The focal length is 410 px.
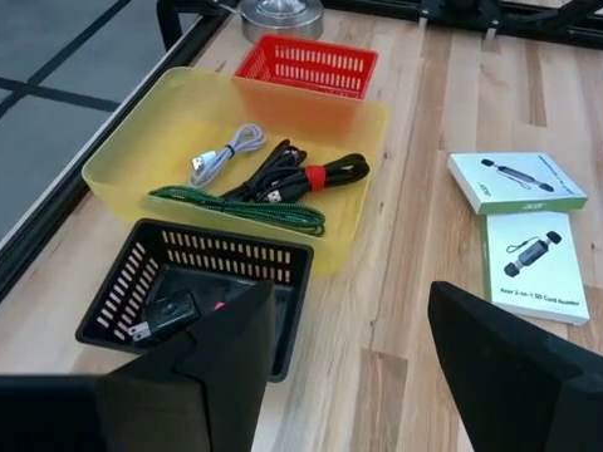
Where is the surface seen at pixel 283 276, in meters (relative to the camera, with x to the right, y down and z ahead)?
(-0.016, 0.045, 0.359)

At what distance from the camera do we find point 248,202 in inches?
16.07

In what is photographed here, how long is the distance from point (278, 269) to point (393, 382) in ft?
0.434

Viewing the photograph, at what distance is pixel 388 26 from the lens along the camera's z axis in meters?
0.648

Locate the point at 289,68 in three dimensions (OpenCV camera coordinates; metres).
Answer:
(-0.015, -0.209, 0.543)

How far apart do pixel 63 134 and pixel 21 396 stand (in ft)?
6.773

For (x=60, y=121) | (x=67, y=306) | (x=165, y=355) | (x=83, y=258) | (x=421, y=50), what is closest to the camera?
(x=165, y=355)

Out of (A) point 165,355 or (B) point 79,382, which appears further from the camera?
(A) point 165,355

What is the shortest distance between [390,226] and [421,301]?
8.7 centimetres

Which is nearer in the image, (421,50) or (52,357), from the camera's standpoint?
(52,357)

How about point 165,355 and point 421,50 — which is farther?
point 421,50

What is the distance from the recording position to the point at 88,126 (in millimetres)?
1826

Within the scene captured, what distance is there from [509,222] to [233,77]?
1.086ft

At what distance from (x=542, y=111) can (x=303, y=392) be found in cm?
47.1

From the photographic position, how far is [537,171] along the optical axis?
1.394 feet

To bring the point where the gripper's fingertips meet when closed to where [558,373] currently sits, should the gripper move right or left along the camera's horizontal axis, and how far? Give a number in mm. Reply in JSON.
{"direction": "right", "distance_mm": 24}

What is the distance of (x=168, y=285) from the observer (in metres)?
0.370

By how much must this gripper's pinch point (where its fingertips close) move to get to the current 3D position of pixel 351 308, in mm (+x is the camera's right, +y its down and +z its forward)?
(30, 53, 251)

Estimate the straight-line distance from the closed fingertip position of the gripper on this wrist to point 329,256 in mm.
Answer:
242

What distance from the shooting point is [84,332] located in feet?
0.963

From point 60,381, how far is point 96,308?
0.303 meters

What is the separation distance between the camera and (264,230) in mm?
341

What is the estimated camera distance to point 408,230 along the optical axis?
0.410 meters

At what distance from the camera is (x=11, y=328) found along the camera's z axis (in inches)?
13.75

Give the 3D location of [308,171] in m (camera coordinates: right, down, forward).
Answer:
(0.007, -0.055, 0.416)

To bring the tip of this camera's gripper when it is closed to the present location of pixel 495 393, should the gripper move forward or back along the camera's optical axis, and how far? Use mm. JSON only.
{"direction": "back", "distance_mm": 37}

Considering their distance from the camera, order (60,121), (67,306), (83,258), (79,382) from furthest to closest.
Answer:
(60,121) → (83,258) → (67,306) → (79,382)
